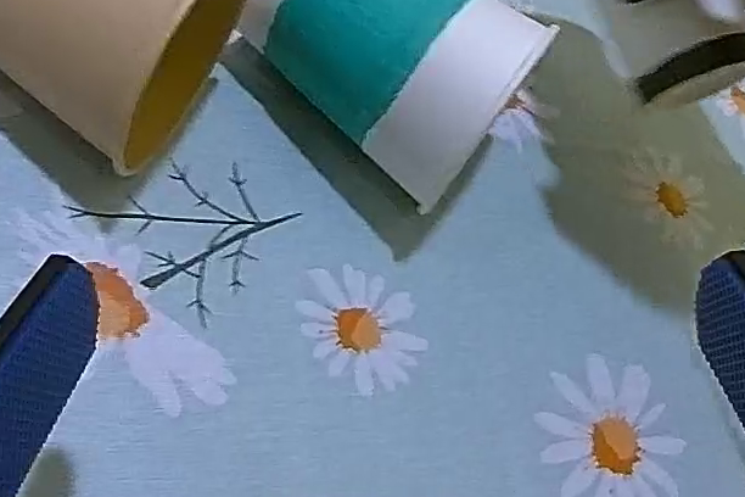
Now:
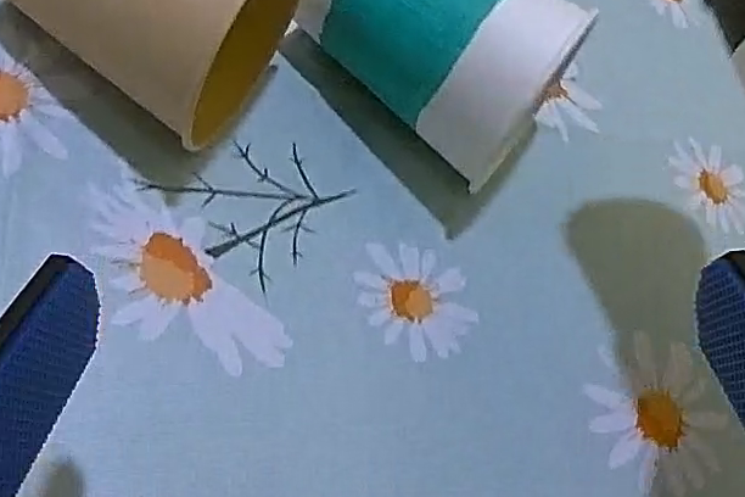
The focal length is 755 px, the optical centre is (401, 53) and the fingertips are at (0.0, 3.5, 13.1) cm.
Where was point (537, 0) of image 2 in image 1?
[494, 14]
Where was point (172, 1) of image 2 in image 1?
[103, 18]
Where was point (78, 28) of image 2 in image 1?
[5, 44]
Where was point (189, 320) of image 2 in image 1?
[124, 357]
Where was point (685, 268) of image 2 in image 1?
[642, 287]
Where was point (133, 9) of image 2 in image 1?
[62, 25]
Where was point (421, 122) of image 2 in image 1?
[369, 141]
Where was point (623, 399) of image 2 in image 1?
[577, 426]
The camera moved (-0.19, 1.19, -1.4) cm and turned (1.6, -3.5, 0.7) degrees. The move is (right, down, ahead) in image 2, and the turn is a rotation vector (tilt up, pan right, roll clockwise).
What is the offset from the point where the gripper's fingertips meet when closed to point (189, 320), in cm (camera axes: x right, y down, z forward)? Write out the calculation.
Same point in image 1: (124, 357)
Lens distortion: too large to triangulate
Depth by eye: about 19.2 cm
Right of the camera: about -5.8 cm
Down from the camera: about 7.3 cm
Offset = (right, down, depth) - fingertips = (-5.8, 7.3, 19.2) - (0.0, 3.5, 13.1) = (-5.8, 3.8, 6.1) cm
Is that point where the fingertips would close? no
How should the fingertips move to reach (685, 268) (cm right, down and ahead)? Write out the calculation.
Same point in image 1: (642, 287)
Lens distortion: noticeable, but triangulation still works here
Without the rotation = (642, 287) rotated by (-1.6, 3.5, -0.7) degrees = (699, 312)
Disparity in y = 312 - 268 = 44 px
Pixels from centre = 312 - 53 = 259 px
Depth = (focal length * move down - pixels from centre * move ahead) / disparity = (755 * 1.19 - 259 * (-1.4)) / 44 = (898.45 - (-362.6)) / 44 = 1261.05 / 44 = 28.7 cm
Right of the camera: about 11.7 cm
Down from the camera: about 8.8 cm
Offset = (right, down, depth) - fingertips = (11.7, 8.8, 28.7) - (0.0, 3.5, 13.1) = (11.7, 5.3, 15.6) cm
Is that point where the fingertips would close? no
